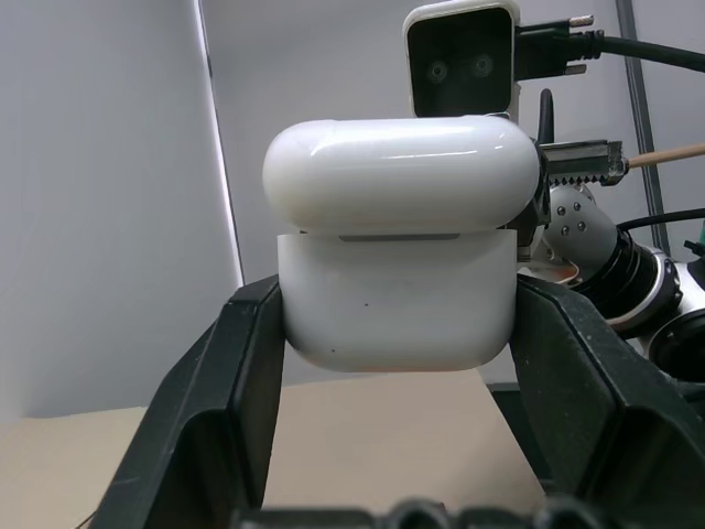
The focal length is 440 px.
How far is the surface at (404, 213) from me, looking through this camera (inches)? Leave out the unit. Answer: 3.1
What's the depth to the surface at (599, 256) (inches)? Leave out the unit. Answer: 10.1
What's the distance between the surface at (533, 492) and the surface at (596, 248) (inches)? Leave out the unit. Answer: 6.9
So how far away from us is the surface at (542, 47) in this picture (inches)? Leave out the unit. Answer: 6.8
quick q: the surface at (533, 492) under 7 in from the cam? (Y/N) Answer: N
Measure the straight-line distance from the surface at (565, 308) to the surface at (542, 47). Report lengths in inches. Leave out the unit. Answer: 5.6
